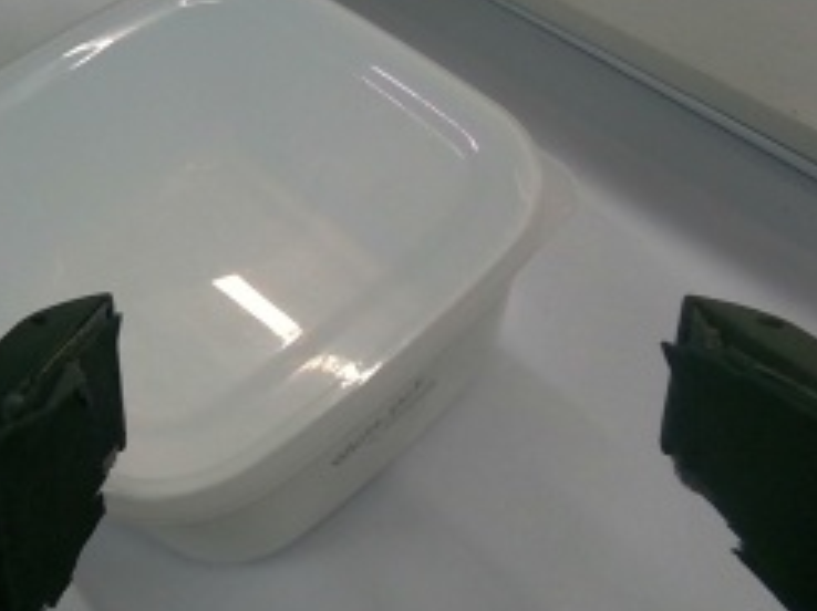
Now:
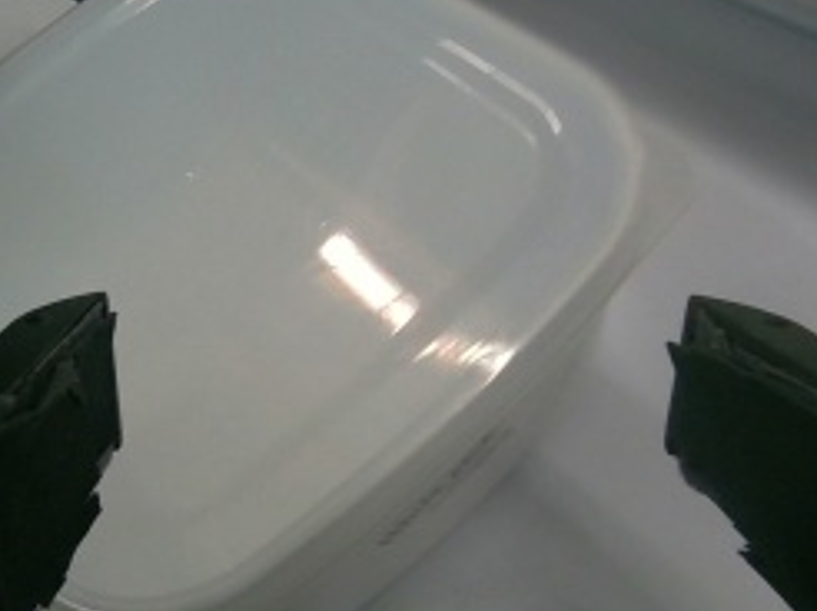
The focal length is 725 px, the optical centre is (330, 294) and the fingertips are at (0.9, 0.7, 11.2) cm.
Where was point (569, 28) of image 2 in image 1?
[482, 71]
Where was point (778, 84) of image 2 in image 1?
[639, 129]
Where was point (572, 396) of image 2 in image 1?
[480, 367]
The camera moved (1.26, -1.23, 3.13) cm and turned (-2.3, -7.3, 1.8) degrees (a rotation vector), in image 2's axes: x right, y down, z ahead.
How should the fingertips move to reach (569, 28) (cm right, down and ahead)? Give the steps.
Match in image 1: (482, 71)
Lens distortion: small
Without the rotation = (482, 71) rotated by (2.3, 7.3, -1.8) degrees = (576, 24)
Parallax in x = 576 - 569 = 7 px, too small to triangulate
Estimated depth ≈ 20.8 cm
Right of the camera = (x - centre x) * depth / focal length = (569 - 330) * 20.8 / 725 = 6.9 cm
Down from the camera = (y - centre y) * depth / focal length = (28 - 294) * 20.8 / 725 = -7.6 cm
From the fingertips = (right, down, depth) - fingertips = (6.9, -7.6, 20.8) - (0.9, 0.7, 11.2) = (6.0, -8.3, 9.6) cm
Would closing now pinch that exact spot? no
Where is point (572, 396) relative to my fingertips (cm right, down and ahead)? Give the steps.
Match in image 1: (480, 367)
Lens distortion: small
Without the rotation = (480, 367) rotated by (2.3, 7.3, -1.8) degrees = (581, 333)
Parallax in y = 333 - 396 = -63 px
Pixels from centre = 333 - 294 = 39 px
Depth = (focal length * move down - pixels from centre * move ahead) / parallax = (725 * (-1.23) - 39 * 3.13) / (-63) = (-891.75 - 122.07) / (-63) = -1013.82 / (-63) = 16.1 cm
Right of the camera = (x - centre x) * depth / focal length = (572 - 330) * 16.1 / 725 = 5.4 cm
Down from the camera = (y - centre y) * depth / focal length = (396 - 294) * 16.1 / 725 = 2.3 cm
From the fingertips = (right, down, depth) - fingertips = (5.4, 2.3, 16.1) - (0.9, 0.7, 11.2) = (4.5, 1.6, 4.9) cm
Would closing now pinch that exact spot? no
